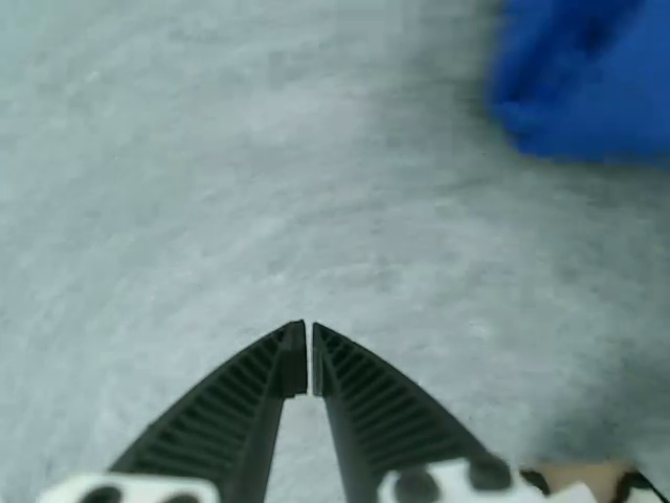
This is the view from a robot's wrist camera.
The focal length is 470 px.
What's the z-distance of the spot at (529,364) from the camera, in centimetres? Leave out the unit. 24.1
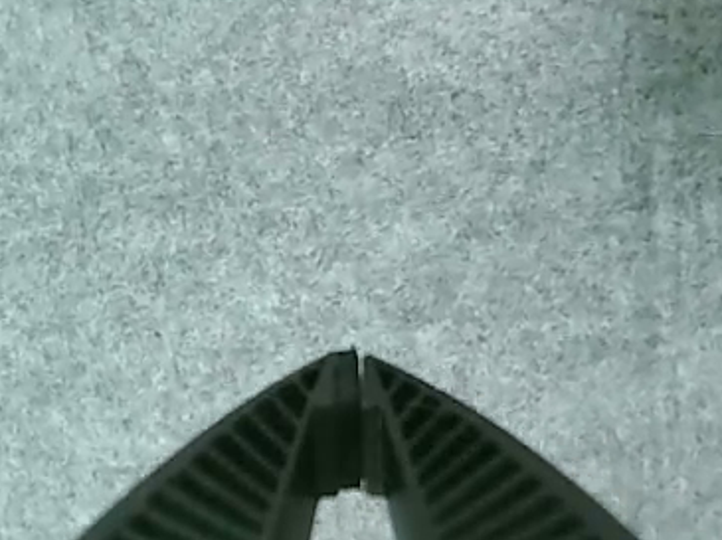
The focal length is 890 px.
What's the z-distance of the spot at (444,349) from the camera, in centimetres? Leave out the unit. 25.1
